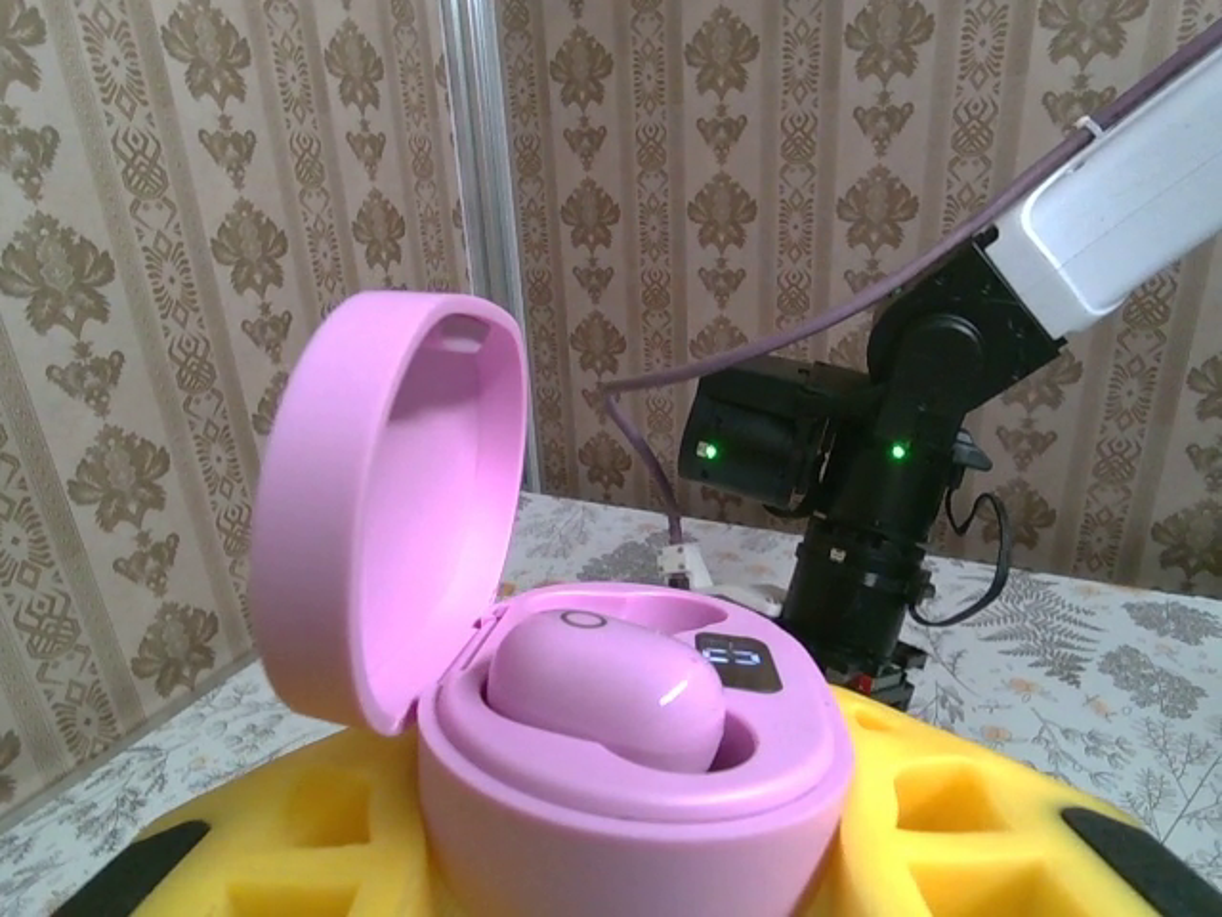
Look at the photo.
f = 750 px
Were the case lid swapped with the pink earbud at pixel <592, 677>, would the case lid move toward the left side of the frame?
no
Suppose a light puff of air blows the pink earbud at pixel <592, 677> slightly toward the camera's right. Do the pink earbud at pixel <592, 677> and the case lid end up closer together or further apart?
further apart
